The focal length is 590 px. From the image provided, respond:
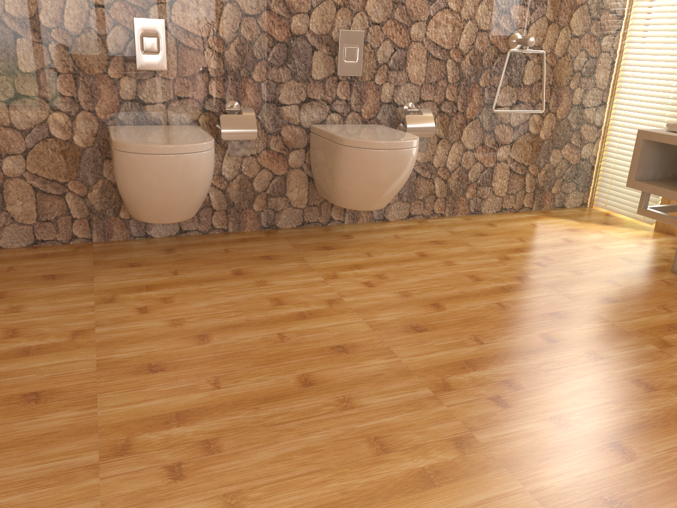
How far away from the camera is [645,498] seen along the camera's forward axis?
123 centimetres

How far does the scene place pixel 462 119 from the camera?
9.98ft

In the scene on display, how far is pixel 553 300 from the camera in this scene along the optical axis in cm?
221

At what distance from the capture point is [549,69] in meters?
3.14

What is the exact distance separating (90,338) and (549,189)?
265 cm

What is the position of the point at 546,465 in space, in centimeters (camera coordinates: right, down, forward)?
(47, 47, 132)

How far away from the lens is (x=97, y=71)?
2.34 metres

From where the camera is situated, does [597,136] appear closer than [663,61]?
No

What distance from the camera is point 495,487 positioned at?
124 centimetres

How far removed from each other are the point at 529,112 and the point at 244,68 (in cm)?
149

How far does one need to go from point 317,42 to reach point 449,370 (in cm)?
164

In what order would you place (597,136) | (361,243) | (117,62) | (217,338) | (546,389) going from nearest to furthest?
(546,389)
(217,338)
(117,62)
(361,243)
(597,136)

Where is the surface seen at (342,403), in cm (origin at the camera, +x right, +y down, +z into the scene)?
(1, 38, 151)

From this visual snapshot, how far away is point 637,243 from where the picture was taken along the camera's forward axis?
2.95 meters

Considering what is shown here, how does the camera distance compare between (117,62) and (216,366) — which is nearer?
(216,366)

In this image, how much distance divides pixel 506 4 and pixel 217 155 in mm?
1620

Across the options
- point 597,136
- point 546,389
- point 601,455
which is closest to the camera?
point 601,455

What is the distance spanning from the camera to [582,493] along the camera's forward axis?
4.06 feet

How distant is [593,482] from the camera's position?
127 cm

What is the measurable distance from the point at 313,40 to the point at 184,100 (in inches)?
24.9

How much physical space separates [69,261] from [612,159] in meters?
2.95

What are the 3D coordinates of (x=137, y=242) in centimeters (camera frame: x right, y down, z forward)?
(-89, -5, 261)

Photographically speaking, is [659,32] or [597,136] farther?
[597,136]
